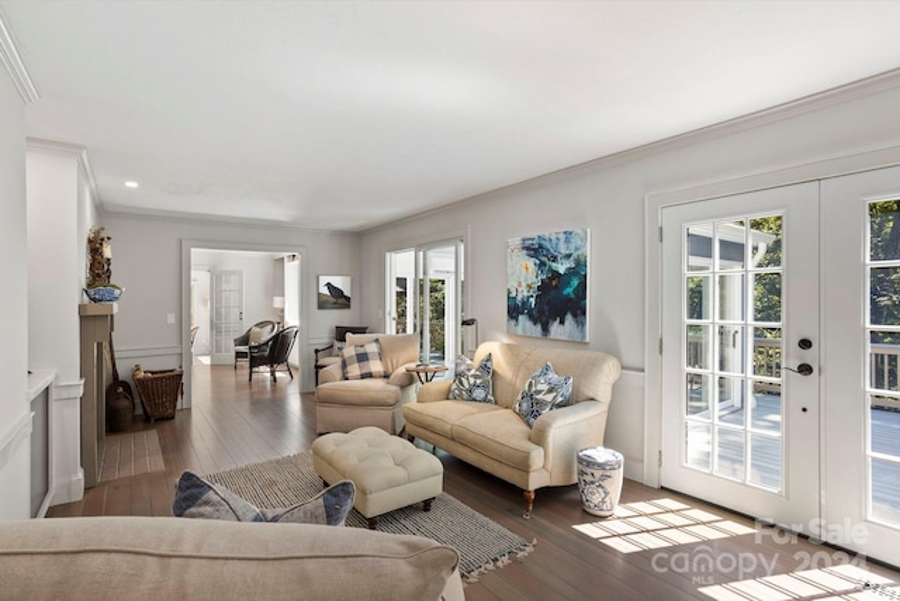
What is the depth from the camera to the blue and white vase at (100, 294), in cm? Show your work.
Edge pixels: (83, 292), (123, 290)
True size across the view ≈ 31.3 cm
Size in the image = √((123 − 83)² + (292 − 290)²) = 40 px
Focal length ≈ 460 px
Depth = focal length × true size ÷ size in the image = 460 × 31.3 ÷ 40 = 359.9 cm
